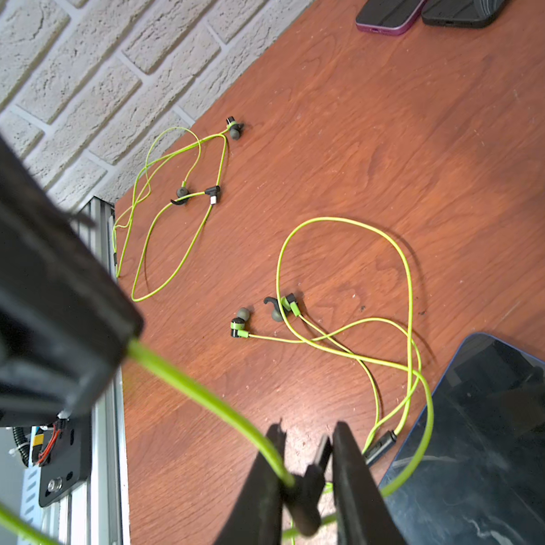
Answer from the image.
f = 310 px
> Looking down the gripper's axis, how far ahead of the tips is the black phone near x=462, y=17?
251mm.
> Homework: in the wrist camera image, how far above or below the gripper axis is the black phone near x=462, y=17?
Up: 147mm.
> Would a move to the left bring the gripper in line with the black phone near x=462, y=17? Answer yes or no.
No.
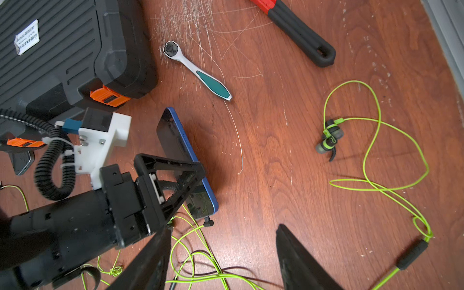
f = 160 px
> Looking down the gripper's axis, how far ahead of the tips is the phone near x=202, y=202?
98mm.
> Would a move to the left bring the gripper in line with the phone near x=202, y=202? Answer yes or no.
Yes.
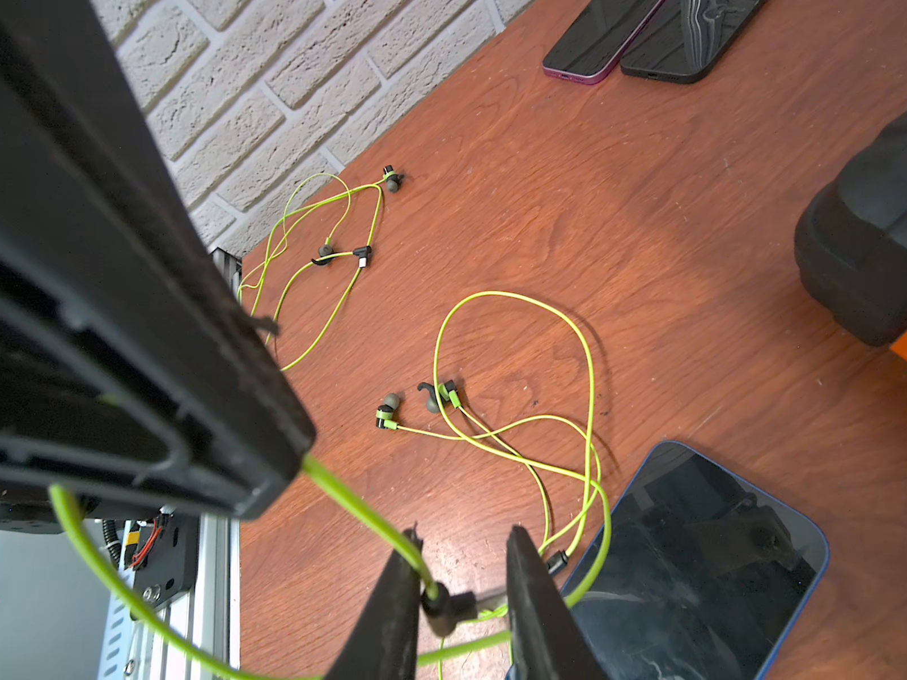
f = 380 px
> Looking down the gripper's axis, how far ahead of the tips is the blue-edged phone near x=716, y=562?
41mm.
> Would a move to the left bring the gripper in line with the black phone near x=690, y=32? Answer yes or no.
No.
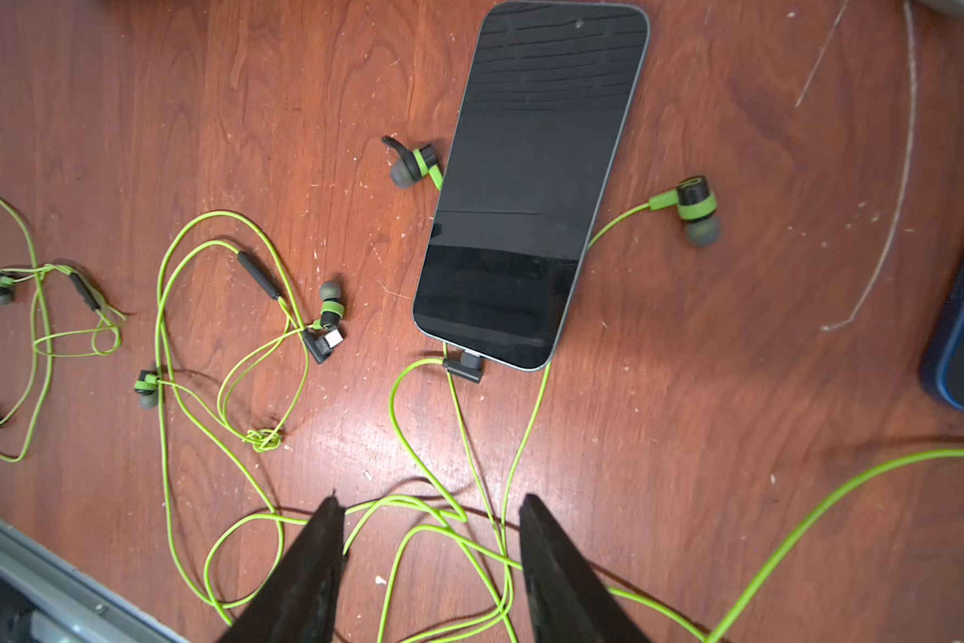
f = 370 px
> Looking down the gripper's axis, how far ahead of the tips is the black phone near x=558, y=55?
124mm.
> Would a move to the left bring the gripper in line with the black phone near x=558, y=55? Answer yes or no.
No.
